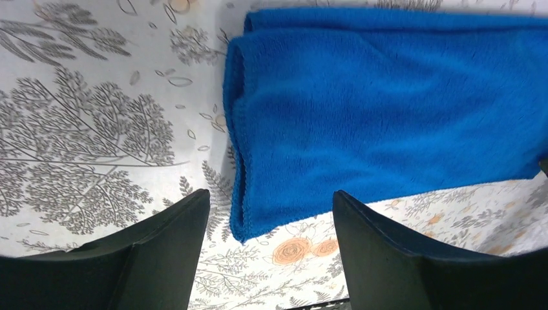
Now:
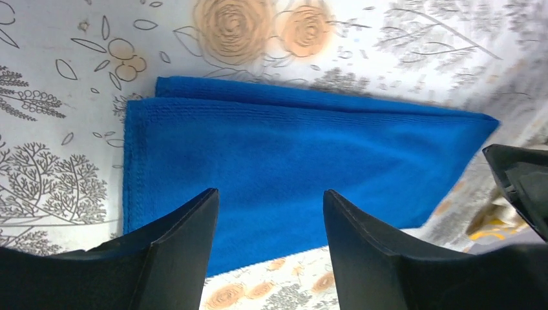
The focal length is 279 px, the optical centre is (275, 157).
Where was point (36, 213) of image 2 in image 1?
[117, 153]
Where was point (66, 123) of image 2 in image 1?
[132, 62]
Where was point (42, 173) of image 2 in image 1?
[118, 113]
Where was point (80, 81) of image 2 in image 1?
[139, 15]
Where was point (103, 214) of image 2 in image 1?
[172, 156]
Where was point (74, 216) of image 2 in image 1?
[148, 157]
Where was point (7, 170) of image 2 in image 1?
[91, 110]
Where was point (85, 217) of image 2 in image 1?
[157, 159]
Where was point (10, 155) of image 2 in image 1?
[91, 95]
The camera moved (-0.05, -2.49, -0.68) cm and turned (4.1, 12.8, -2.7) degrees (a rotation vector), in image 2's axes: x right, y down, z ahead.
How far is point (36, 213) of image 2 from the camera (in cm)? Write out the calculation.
In image 1: (117, 153)
Lens distortion: small
Without the rotation = (117, 153) rotated by (-4.1, -12.8, 2.7) degrees = (21, 164)
Parallax in y = 164 - 213 = -49 px
Pixels from centre = 164 - 157 = 7 px
Depth = (focal length * move down - pixels from centre * move ahead) / parallax = (279 * (-2.49) - 7 * (-0.68)) / (-49) = (-694.71 - (-4.76)) / (-49) = -689.95 / (-49) = 14.1 cm
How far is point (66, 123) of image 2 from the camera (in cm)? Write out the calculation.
In image 1: (132, 62)
Lens distortion: small
Without the rotation = (132, 62) rotated by (-4.1, -12.8, 2.7) degrees = (52, 62)
Parallax in y = 62 - 123 = -61 px
Pixels from centre = 62 - 157 = -95 px
Depth = (focal length * move down - pixels from centre * move ahead) / parallax = (279 * (-2.49) - (-95) * (-0.68)) / (-61) = (-694.71 - 64.6) / (-61) = -759.31 / (-61) = 12.4 cm
